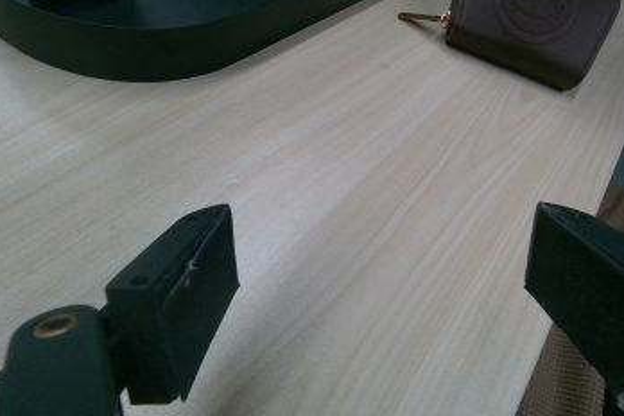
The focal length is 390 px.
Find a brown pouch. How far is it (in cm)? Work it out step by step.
Position in the image: (535, 27)
Opposite edges: (447, 38), (605, 38)
Apparent size = 605 - 447 = 158 px
Actual size ≈ 10.7 cm
Distance from the camera = focal length * actual size / apparent size = 390 * 10.7 / 158 = 26.4 cm
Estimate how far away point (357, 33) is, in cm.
25.1
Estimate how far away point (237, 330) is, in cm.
13.9
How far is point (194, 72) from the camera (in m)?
0.193
